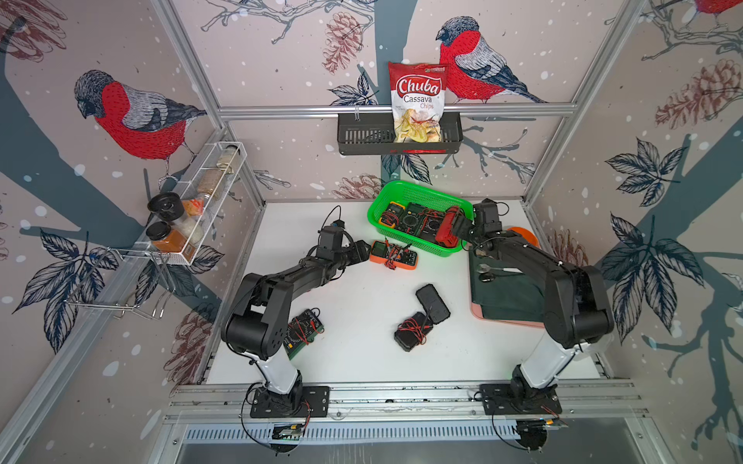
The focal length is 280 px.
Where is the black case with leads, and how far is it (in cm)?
(412, 331), 81.9 cm
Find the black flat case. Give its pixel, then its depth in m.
(433, 304), 0.887 m
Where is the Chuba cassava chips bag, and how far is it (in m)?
(418, 115), 0.851 m
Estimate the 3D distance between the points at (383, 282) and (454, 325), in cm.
26.8
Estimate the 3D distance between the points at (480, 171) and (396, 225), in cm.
44.0
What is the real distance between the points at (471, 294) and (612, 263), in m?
0.41
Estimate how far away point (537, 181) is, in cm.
117.7
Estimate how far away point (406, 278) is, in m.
0.98
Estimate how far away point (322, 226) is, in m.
0.76
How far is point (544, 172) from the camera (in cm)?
114.1
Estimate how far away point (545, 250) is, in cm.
109.6
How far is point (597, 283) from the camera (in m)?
0.50
